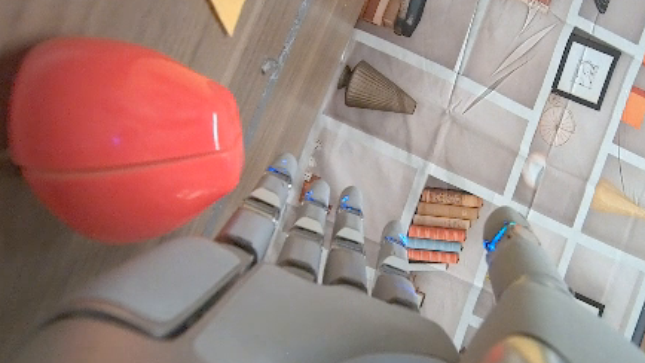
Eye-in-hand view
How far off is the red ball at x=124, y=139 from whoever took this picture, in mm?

99 millimeters

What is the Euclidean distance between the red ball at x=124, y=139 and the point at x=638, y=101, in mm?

772 millimeters

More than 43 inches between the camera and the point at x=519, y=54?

no

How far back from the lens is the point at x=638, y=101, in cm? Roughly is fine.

54 centimeters

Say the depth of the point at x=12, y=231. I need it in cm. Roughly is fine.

13 centimeters

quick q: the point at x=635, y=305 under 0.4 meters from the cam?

no

